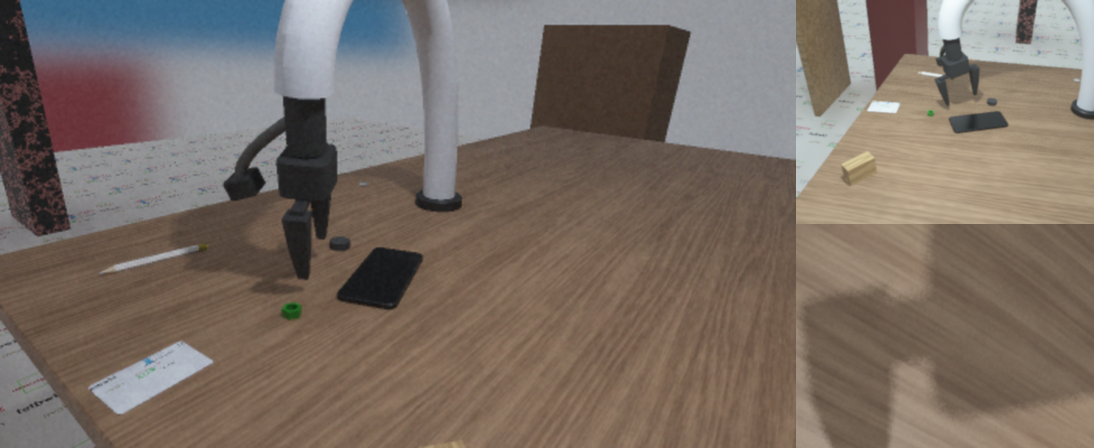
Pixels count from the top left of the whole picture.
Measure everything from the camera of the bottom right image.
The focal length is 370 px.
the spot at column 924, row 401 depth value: 118 millimeters
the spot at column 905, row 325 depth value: 114 millimeters
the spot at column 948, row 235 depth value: 113 millimeters
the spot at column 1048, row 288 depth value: 119 millimeters
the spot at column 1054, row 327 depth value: 122 millimeters
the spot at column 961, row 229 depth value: 113 millimeters
